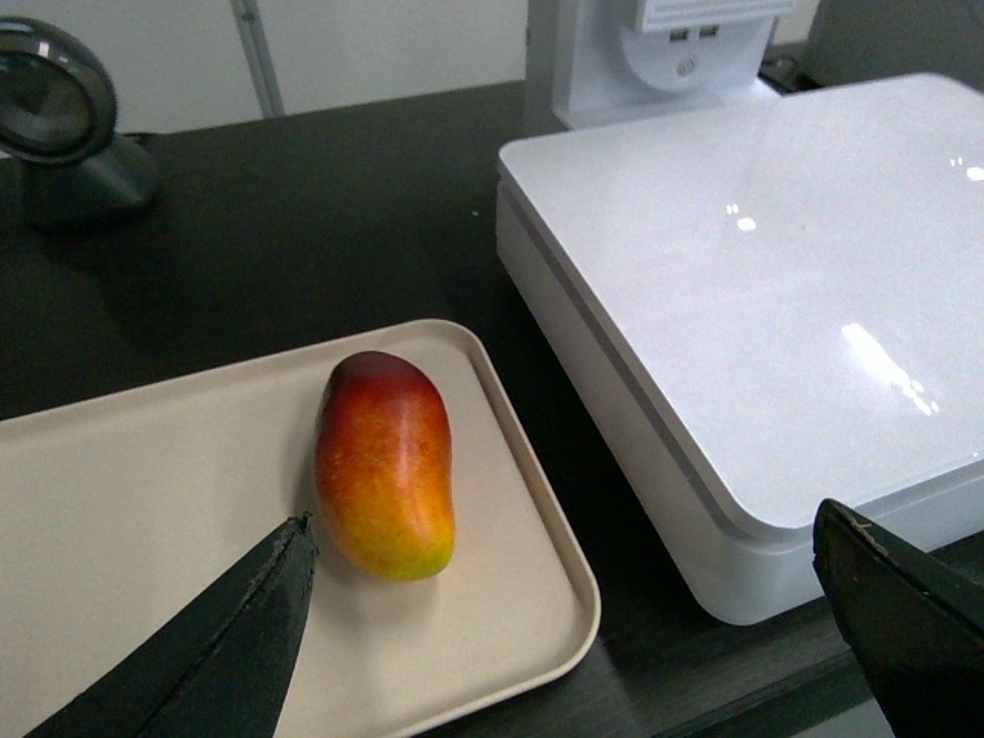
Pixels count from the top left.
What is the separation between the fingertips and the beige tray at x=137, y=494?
The gap is 29.2 centimeters.
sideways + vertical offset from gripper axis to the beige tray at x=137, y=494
The gripper should go 19.6 centimeters left and 14.0 centimeters down.
